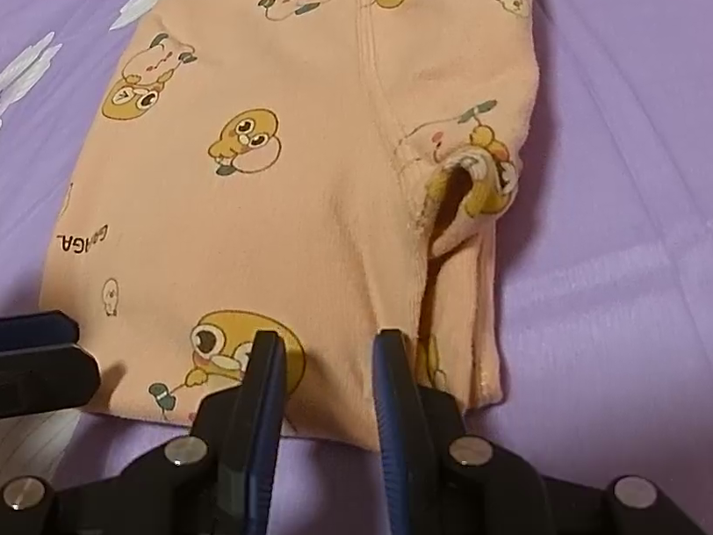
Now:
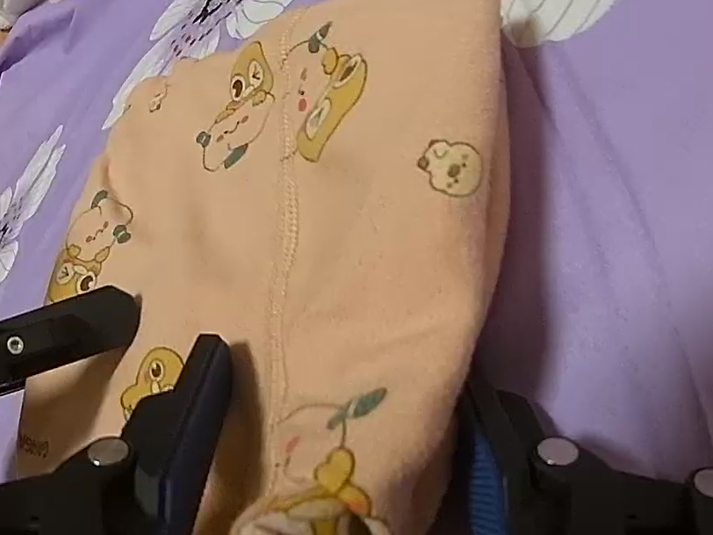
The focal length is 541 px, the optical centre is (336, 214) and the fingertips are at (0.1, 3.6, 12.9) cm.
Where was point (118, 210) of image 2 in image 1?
[179, 46]
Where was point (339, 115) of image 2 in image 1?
out of view
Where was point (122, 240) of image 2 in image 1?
[188, 61]
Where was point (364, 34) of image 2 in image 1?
out of view
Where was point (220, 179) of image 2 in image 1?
[292, 23]
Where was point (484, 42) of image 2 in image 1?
out of view
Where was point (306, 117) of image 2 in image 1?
out of view
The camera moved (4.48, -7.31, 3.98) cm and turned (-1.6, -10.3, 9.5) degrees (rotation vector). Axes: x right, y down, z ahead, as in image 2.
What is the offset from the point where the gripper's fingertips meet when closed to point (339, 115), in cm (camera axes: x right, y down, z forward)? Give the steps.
Match in image 1: out of view, so can't triangulate
Depth by eye ≈ 13.1 cm
Right of the camera = (x - centre x) * depth / focal length = (339 - 336) * 13.1 / 541 = 0.1 cm
Down from the camera = (y - centre y) * depth / focal length = (115 - 214) * 13.1 / 541 = -2.4 cm
From the fingertips = (right, down, depth) - fingertips = (0.1, -2.4, 13.1) - (0.1, 3.6, 12.9) = (0.0, -6.0, 0.2) cm
Between the fingers? no
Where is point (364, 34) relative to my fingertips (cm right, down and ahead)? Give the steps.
Match in image 1: out of view, so can't triangulate
Depth by eye ≈ 13.9 cm
Right of the camera ≈ 0.8 cm
Down from the camera ≈ -4.8 cm
From the fingertips = (right, down, depth) - fingertips = (0.8, -4.8, 13.9) - (0.1, 3.6, 12.9) = (0.7, -8.4, 1.0) cm
Between the fingers? no
